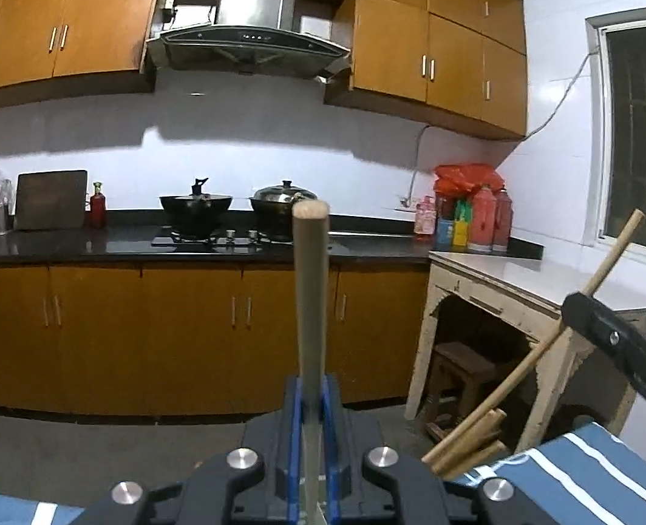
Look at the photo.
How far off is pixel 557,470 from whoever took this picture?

49 cm

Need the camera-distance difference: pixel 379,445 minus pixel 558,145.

-159 cm

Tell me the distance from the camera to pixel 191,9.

154 cm

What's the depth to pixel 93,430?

126 cm

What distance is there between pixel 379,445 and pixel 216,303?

135 cm

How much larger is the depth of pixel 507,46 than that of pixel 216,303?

38 cm

